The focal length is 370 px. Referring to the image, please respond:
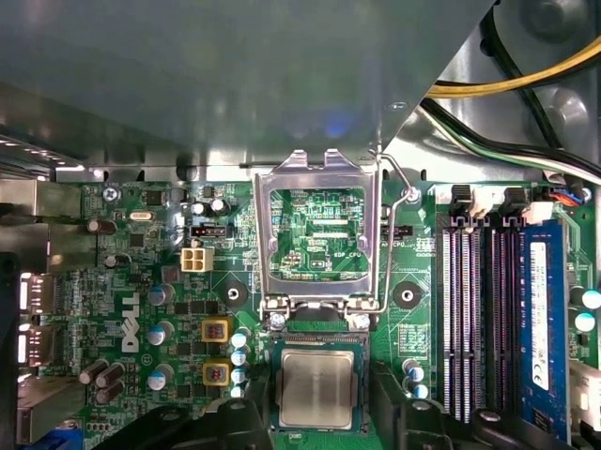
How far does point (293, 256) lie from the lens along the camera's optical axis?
0.163 m

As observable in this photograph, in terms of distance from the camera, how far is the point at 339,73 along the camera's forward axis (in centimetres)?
7.8

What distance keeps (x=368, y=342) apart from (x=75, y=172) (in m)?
0.157

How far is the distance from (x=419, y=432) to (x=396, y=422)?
1.8cm

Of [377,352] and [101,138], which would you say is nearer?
[101,138]

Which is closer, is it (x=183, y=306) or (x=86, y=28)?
(x=86, y=28)

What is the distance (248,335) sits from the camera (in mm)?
161

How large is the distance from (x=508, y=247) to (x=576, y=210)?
1.47 inches

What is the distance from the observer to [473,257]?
0.157 metres

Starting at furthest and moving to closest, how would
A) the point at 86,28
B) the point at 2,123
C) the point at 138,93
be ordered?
the point at 2,123
the point at 138,93
the point at 86,28

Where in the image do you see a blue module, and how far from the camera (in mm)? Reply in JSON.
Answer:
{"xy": [544, 320], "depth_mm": 134}

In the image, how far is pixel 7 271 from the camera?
0.111 m

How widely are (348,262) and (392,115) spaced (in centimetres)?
7.5

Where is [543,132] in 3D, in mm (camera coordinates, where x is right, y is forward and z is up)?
(111, 168, 44)

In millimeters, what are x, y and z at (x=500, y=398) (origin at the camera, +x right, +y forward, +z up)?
(83, 152, -70)

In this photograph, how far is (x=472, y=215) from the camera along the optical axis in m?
0.147

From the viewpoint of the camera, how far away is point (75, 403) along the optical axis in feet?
0.518

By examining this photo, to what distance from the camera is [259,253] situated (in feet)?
0.496
